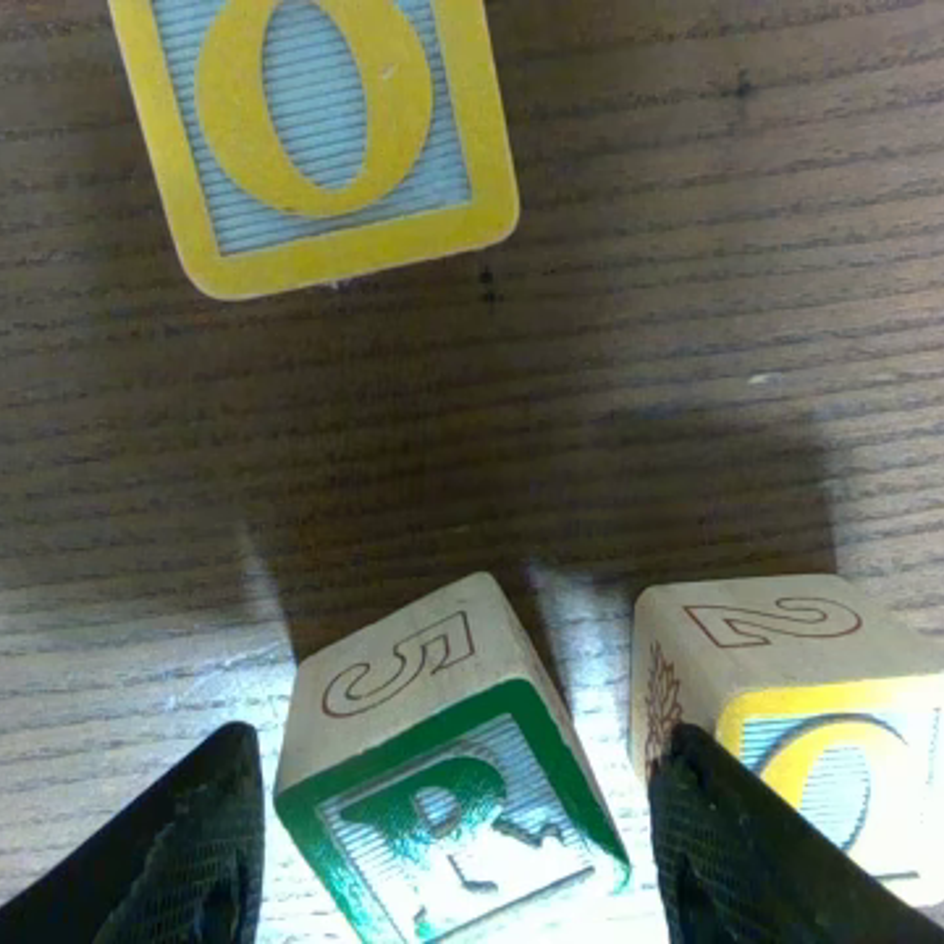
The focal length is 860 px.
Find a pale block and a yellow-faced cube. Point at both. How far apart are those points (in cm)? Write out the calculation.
Pale block: at (441, 811), depth ≈ 9.1 cm
Yellow-faced cube: at (774, 659), depth ≈ 9.7 cm
Difference across the image ≈ 4.1 cm
Depth difference = 9.7 - 9.1 = 0.6 cm
Straight-line distance = sqrt(difference across the image^2 + depth difference^2) = sqrt(4.1^2 + 0.6^2) = 4.1 cm
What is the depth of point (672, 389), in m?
0.111
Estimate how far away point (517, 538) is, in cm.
11.4
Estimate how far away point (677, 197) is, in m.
0.105
